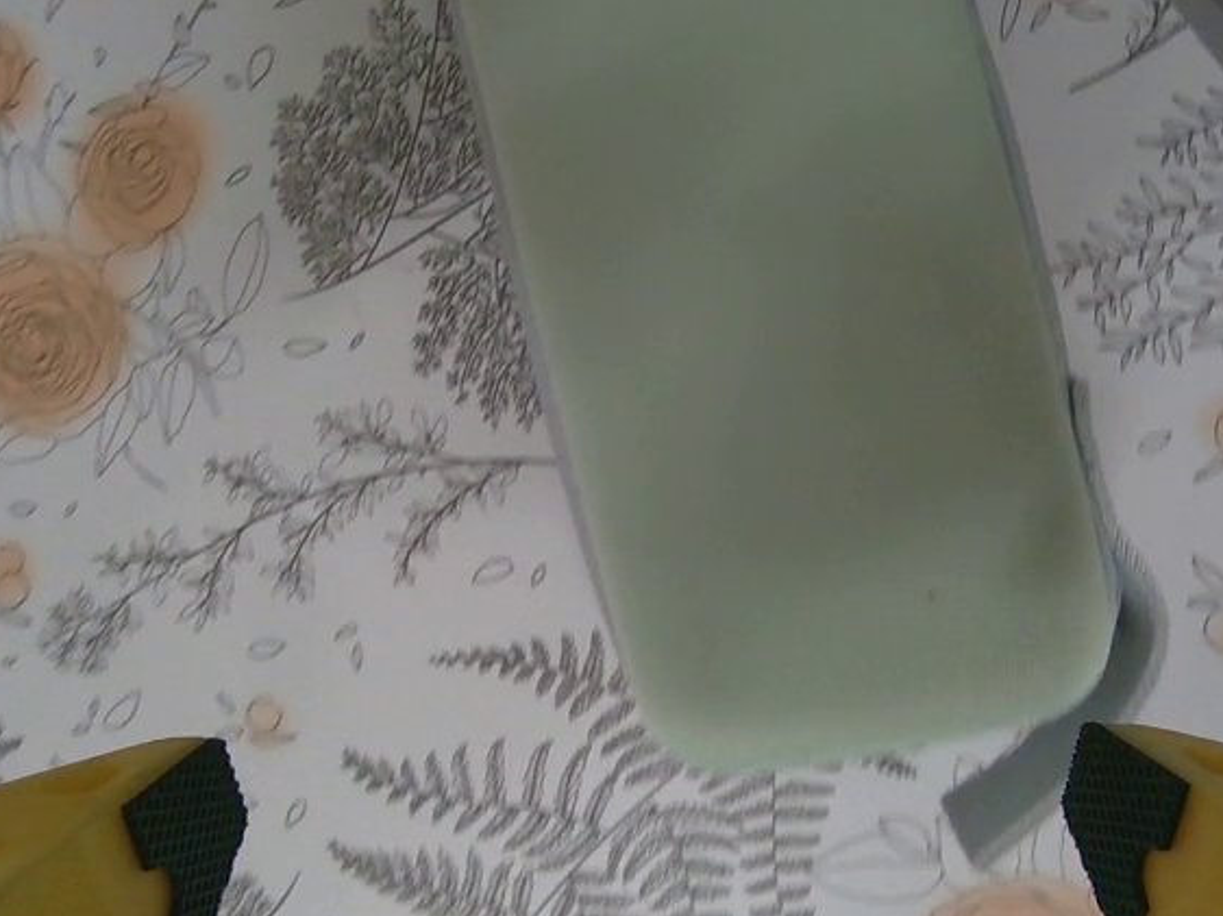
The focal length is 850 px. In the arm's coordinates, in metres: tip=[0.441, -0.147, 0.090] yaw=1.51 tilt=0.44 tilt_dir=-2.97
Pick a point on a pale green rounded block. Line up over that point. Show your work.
Pale green rounded block: at (769, 318)
Spot straight below the gripper: (672, 693)
Offset right in the picture: about 0.014 m
Offset up in the picture: about 0.053 m
Picture right, in the arm's axes = (cos(yaw), sin(yaw)) = (cos(1.51), sin(1.51)) = (0.061, 0.998)
Picture up, in the arm's axes = (-sin(yaw), cos(yaw)) = (-0.998, 0.061)
Move = offset right * picture right + offset up * picture up = 0.014 * (0.061, 0.998) + 0.053 * (-0.998, 0.061) = (-0.052, 0.017) m
Target = tip + move = (0.441, -0.147) + (-0.052, 0.017) = (0.389, -0.130) m
Distance to move = sqrt((-0.052)^2 + 0.017^2) = 0.055 m
Lined up before moving (within 0.02 m)? 0.055 >= 0.02, so no
